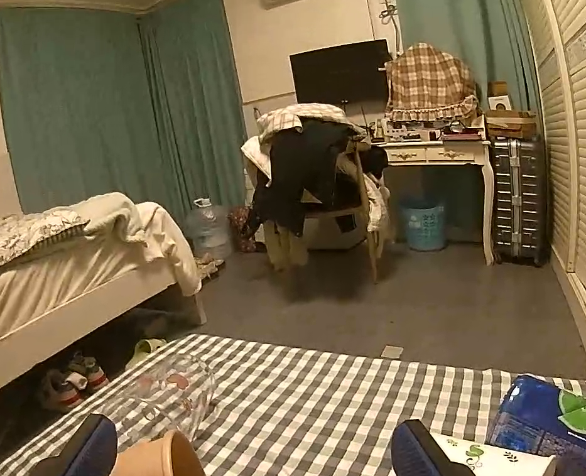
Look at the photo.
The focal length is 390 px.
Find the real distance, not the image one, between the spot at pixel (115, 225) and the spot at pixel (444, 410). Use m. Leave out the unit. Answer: 1.34
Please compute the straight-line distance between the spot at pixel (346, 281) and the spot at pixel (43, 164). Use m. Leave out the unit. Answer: 2.37
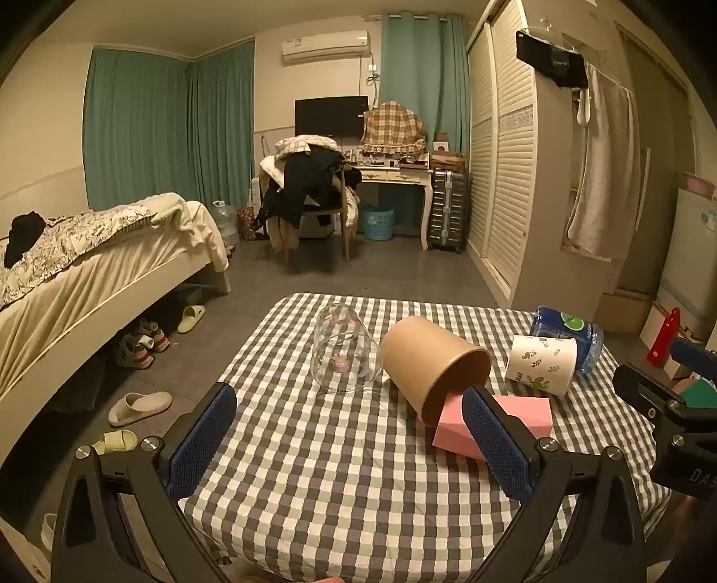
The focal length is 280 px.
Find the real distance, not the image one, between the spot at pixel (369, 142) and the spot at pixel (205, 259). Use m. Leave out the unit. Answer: 1.80
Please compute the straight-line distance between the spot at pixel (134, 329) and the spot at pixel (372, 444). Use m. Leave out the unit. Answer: 1.32
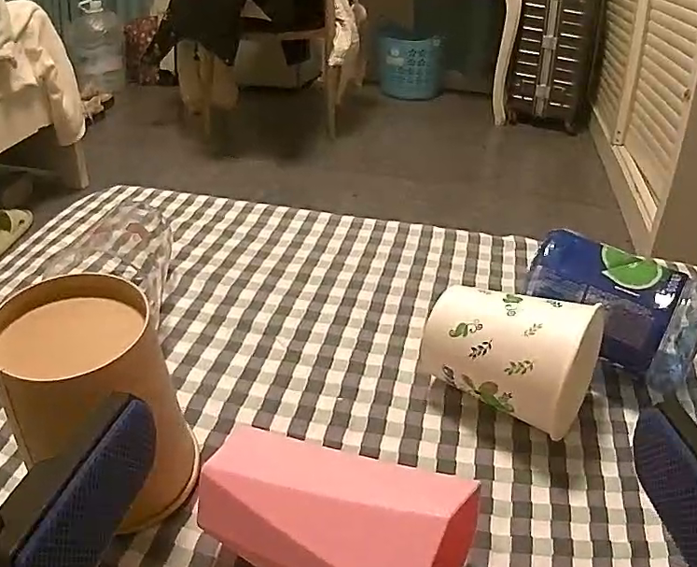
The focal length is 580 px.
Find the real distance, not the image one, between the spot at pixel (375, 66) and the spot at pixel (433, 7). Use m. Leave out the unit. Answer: 0.41
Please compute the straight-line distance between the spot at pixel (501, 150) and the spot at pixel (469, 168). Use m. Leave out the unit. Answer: 0.25
